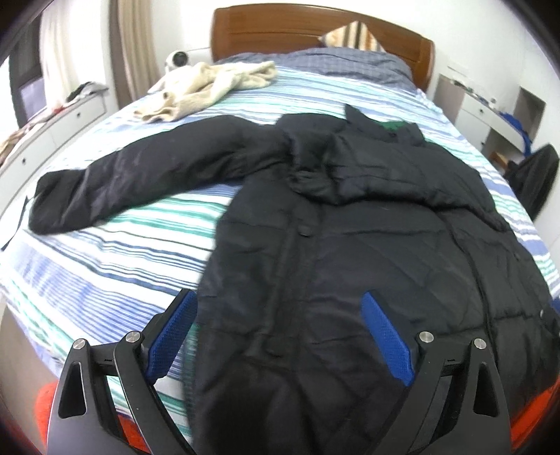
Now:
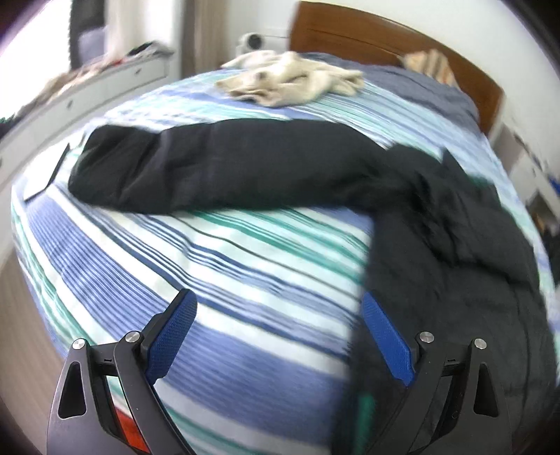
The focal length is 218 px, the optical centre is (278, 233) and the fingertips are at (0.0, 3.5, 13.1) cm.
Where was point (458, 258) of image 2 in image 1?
[342, 197]
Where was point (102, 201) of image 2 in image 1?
[50, 229]
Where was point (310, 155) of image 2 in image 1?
[178, 151]
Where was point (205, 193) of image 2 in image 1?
[107, 203]
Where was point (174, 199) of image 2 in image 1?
[92, 213]
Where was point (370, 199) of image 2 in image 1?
[239, 169]
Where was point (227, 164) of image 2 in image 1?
[122, 178]
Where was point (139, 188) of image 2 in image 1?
[70, 213]
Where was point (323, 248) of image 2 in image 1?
[187, 218]
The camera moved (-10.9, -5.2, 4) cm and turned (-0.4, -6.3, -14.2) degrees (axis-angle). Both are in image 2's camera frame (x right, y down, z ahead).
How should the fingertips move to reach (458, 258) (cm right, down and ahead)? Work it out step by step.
Same point in image 1: (342, 197)
Lens distortion: too large to triangulate
Estimated depth ≈ 18.6 cm
Right of the camera ≈ 20.7 cm
Down from the camera ≈ 3.0 cm
Offset = (right, down, depth) - fingertips = (20.7, 3.0, 18.6) - (0.0, 3.5, 13.1) = (20.7, -0.5, 5.5) cm
Between the fingers? no
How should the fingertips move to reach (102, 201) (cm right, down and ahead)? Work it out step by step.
Same point in image 1: (50, 229)
Lens distortion: too large to triangulate
Estimated depth ≈ 18.3 cm
Right of the camera ≈ -19.9 cm
Down from the camera ≈ -3.6 cm
Offset = (right, down, depth) - fingertips = (-19.9, -3.6, 18.3) - (0.0, 3.5, 13.1) = (-19.9, -7.1, 5.2) cm
Between the fingers? no
